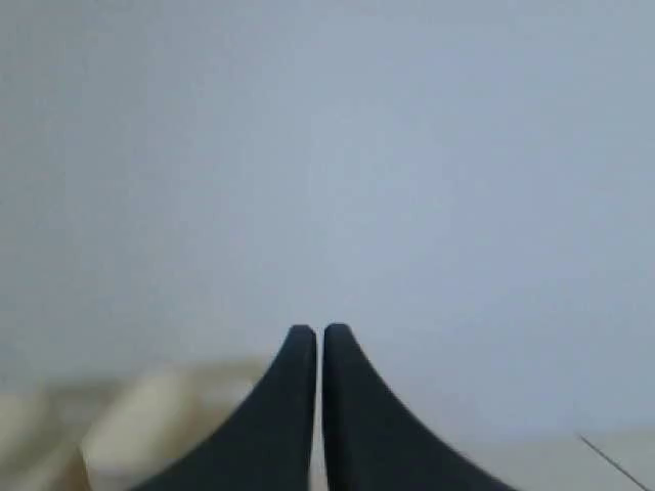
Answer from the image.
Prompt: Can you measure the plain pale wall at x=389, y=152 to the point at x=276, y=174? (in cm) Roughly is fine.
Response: 15 centimetres

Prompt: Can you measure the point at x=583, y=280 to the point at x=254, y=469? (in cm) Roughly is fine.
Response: 71 centimetres

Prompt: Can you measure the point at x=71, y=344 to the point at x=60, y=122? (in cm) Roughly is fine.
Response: 28 centimetres

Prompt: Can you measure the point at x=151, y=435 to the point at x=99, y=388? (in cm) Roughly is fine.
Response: 20 centimetres

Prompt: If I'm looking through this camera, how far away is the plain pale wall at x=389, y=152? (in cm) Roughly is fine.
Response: 65 centimetres

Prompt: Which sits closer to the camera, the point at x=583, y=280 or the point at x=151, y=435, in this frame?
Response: the point at x=151, y=435

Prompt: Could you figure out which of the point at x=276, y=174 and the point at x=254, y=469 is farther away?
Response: the point at x=276, y=174

